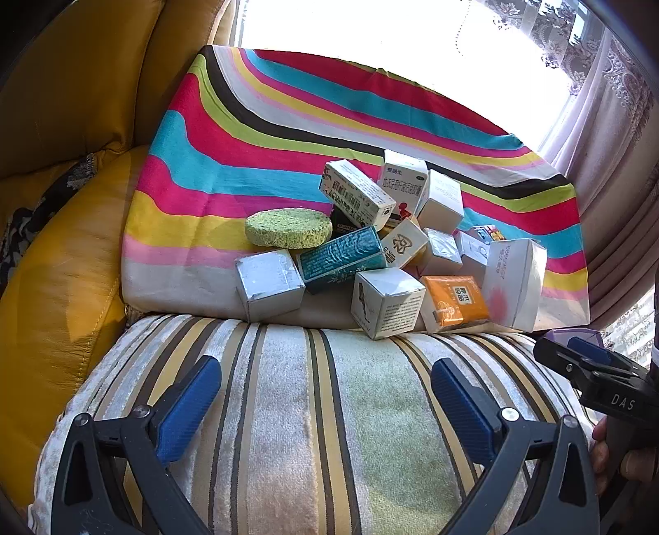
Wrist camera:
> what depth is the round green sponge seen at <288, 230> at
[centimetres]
Around 20.2cm
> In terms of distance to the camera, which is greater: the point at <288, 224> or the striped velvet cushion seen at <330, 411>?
The point at <288, 224>
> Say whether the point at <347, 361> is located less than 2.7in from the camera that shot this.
No
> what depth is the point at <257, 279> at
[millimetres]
Around 180mm
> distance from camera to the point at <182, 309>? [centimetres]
Around 18.9cm
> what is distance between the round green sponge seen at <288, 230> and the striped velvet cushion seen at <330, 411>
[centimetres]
Around 14.3cm
